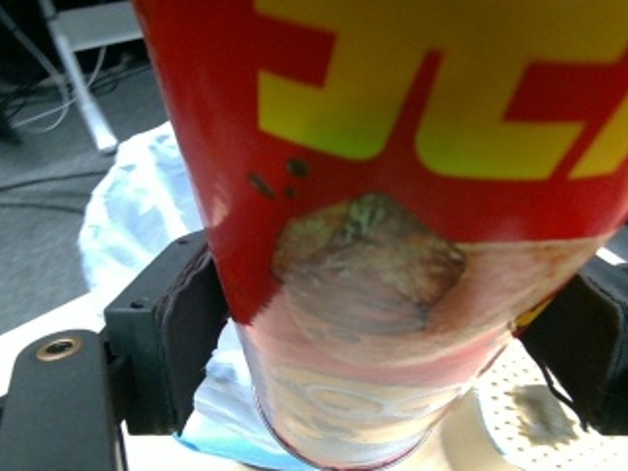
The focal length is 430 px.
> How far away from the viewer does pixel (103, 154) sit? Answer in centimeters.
170 centimeters
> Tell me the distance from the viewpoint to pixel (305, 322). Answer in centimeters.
6 centimeters
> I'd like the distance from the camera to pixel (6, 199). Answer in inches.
60 inches
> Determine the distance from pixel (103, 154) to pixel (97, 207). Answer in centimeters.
163 centimeters
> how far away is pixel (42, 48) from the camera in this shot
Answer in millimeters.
1783 millimeters
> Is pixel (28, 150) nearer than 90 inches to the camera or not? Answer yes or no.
yes
